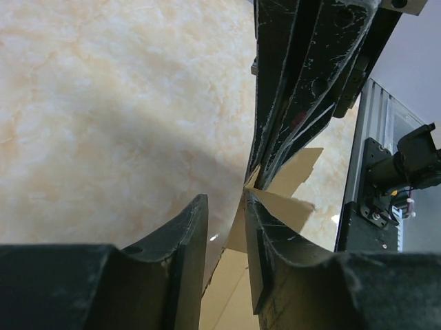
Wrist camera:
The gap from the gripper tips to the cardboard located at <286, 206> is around 38 mm.
